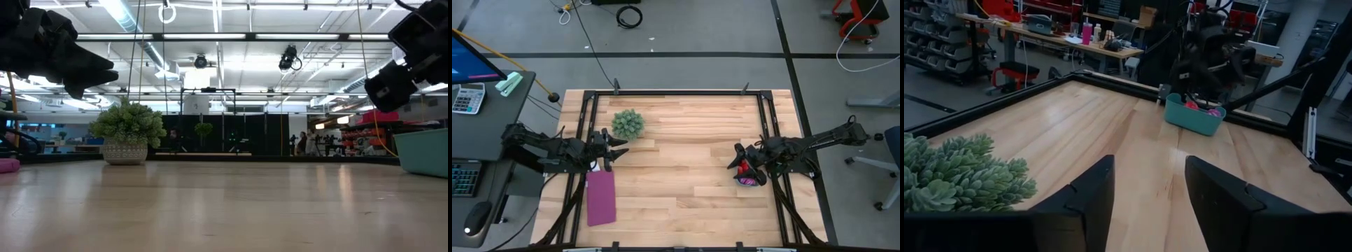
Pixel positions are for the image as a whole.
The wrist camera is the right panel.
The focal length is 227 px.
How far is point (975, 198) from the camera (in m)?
0.13
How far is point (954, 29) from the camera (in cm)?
251.9
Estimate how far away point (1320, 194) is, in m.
0.44
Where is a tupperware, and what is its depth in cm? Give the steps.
Position in the image: (1194, 117)
Endpoints: (1166, 107), (1220, 123)
Size in pixels = √((1220 − 1166)² + (123 − 107)²) = 56 px
True size ≈ 14.0 cm
Distance from the camera = focal length × true size ÷ size in pixels = 227 × 14.0 ÷ 56 = 56.8 cm
